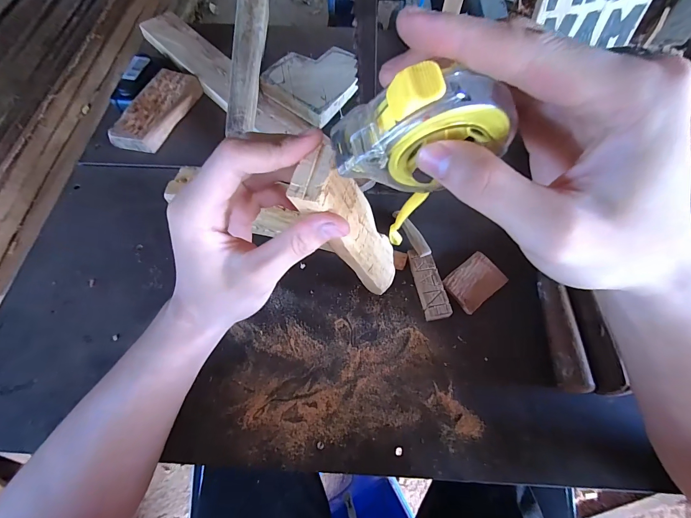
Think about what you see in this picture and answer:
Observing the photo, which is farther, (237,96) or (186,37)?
(186,37)

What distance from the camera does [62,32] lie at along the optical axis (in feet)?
3.595

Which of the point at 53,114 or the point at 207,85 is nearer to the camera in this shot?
the point at 207,85

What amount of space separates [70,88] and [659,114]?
1539 mm

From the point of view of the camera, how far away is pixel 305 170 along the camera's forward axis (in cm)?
16.0

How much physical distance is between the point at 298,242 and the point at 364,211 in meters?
0.063

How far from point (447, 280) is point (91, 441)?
319mm

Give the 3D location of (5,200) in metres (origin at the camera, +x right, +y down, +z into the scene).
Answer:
(-0.966, -0.165, 0.903)

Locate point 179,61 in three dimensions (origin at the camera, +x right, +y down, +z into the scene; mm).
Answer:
(-247, -294, 473)

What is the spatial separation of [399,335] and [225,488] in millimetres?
289

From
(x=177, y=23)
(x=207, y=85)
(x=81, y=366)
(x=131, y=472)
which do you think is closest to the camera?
(x=131, y=472)

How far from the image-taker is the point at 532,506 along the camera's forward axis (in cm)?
38.5

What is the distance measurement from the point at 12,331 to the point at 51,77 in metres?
1.167

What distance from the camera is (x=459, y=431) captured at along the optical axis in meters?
0.282

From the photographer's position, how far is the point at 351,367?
0.306m

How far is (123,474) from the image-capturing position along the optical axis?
231 millimetres

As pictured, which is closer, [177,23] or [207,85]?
[207,85]

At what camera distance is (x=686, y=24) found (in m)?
0.926

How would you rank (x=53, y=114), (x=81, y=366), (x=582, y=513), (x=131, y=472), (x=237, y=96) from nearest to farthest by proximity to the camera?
1. (x=131, y=472)
2. (x=81, y=366)
3. (x=237, y=96)
4. (x=582, y=513)
5. (x=53, y=114)

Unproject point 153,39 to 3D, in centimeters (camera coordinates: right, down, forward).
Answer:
(-29.9, -34.3, 49.5)

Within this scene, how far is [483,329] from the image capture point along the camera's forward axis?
32.0 centimetres

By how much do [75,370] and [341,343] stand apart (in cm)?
25.6

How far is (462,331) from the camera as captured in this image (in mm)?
321
